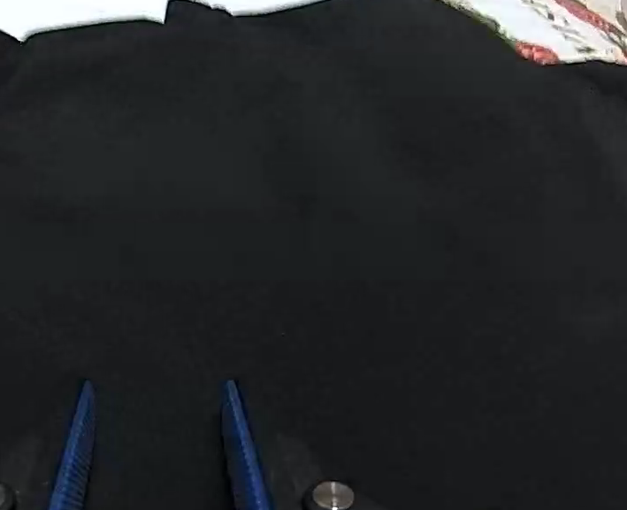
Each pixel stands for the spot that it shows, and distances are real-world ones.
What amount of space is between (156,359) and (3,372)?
3.9 centimetres

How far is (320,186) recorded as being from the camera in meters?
0.18

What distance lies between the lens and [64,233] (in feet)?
0.49

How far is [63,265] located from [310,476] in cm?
9.6

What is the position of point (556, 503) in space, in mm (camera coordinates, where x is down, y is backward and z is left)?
(66, -131, -73)

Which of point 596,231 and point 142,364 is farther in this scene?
point 596,231

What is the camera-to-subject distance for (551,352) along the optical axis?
0.529 ft

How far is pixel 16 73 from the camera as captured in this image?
19.7cm

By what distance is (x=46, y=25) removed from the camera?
1.169 ft

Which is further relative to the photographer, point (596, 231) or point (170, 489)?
point (596, 231)

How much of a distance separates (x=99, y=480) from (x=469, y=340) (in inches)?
4.28

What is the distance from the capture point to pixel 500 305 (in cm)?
16.9

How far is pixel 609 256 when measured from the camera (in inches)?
7.71

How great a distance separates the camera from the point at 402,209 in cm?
18.5

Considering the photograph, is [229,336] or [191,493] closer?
[191,493]

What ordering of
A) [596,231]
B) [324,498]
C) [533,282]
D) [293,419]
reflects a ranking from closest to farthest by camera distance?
[324,498], [293,419], [533,282], [596,231]

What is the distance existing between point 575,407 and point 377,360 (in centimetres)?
6.8

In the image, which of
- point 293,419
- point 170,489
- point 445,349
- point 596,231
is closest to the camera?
point 170,489

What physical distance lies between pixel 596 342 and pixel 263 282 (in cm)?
11.7

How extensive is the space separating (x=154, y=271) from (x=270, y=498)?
0.281ft

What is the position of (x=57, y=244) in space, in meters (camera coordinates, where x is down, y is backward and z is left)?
(-0.003, -0.146, 0.074)

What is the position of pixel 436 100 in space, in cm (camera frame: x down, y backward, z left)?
(-6.4, -22.2, -5.5)

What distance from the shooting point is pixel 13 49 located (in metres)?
0.21
